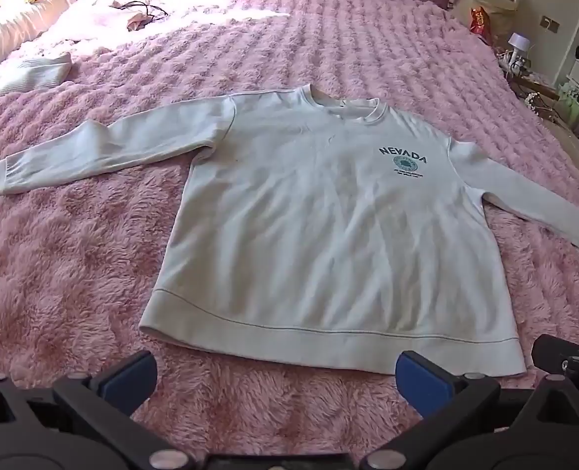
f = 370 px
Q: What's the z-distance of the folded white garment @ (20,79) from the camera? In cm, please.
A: 70.3 cm.
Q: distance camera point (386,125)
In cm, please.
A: 74.3 cm.
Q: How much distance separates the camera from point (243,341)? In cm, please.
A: 36.9 cm.
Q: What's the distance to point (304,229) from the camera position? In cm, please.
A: 49.3 cm.
